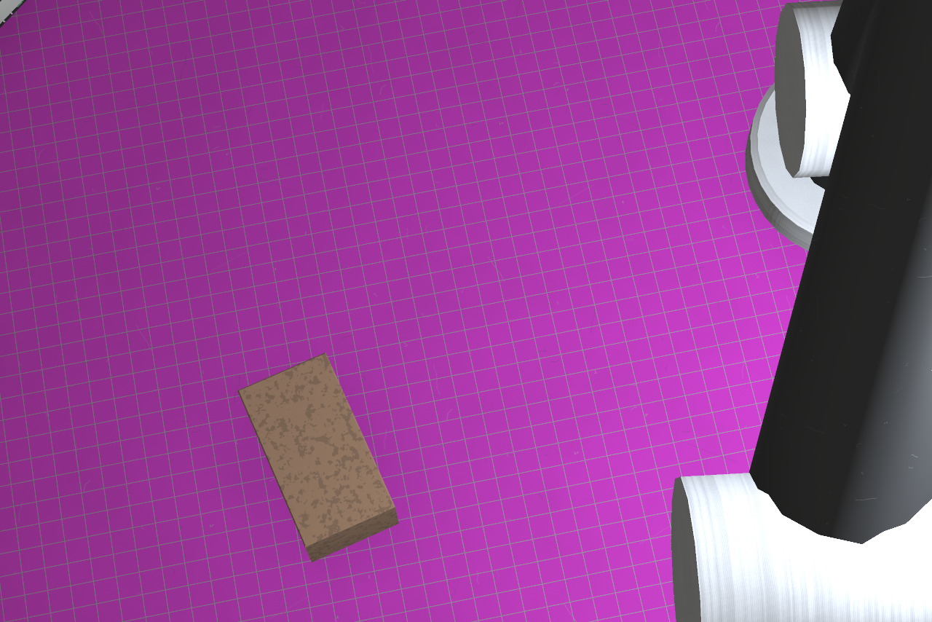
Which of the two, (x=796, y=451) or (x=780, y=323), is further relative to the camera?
(x=780, y=323)

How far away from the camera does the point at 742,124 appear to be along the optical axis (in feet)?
3.966

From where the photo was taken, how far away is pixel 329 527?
1.081 meters

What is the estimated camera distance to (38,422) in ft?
3.775

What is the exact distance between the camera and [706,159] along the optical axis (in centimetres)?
120.1

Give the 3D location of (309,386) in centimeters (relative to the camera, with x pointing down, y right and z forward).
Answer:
(4.4, -9.2, 110.9)

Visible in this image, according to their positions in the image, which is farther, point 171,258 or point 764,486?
point 171,258

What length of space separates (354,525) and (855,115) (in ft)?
1.471

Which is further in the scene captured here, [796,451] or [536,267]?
[536,267]

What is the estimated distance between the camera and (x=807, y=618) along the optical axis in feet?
2.445

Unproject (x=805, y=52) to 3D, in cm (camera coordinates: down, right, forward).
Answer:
(-14.3, 18.8, 104.2)

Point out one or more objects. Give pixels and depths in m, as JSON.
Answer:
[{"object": "box", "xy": [319, 457], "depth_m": 1.095}]

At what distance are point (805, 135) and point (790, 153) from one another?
49mm

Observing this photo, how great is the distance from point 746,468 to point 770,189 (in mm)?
172

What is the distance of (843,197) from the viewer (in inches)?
29.39

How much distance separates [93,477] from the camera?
3.736ft

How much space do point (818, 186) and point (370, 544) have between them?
350 millimetres

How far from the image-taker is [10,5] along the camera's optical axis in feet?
4.057
